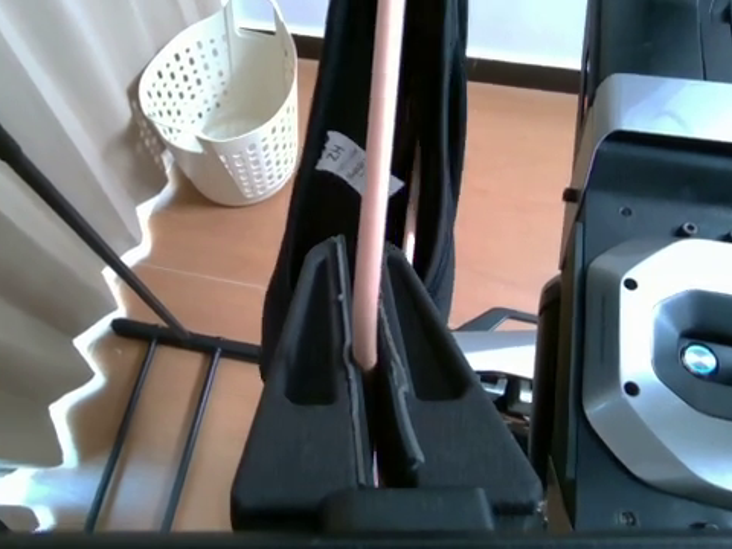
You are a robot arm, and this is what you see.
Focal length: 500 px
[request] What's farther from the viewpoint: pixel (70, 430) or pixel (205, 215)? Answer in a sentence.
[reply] Pixel (205, 215) is further.
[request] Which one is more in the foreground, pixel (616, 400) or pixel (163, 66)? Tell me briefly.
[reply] Pixel (616, 400).
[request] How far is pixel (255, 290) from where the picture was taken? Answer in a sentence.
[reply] Pixel (255, 290) sits about 121.6 cm away.
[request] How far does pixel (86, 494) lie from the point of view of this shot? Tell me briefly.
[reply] Around 101.5 cm.
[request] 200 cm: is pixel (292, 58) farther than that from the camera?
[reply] Nope.
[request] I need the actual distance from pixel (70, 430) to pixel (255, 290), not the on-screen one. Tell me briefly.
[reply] ~53.1 cm
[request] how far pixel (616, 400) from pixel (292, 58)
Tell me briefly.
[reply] roughly 110.3 cm
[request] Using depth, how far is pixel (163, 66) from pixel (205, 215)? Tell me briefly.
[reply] 38.3 cm
